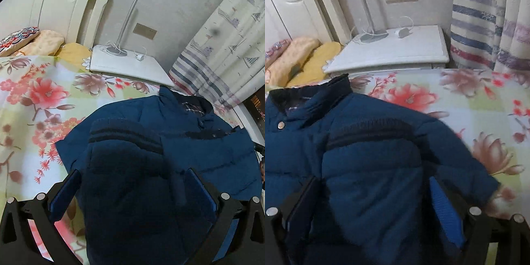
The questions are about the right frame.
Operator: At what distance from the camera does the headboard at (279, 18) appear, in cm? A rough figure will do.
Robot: 74 centimeters
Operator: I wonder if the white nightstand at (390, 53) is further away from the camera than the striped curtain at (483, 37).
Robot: yes
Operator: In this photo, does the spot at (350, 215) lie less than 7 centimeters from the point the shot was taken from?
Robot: no
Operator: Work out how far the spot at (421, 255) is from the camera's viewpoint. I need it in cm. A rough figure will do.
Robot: 8 centimeters
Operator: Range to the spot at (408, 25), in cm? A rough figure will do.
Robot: 81 centimeters
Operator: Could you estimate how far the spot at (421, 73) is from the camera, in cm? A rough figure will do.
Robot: 28 centimeters
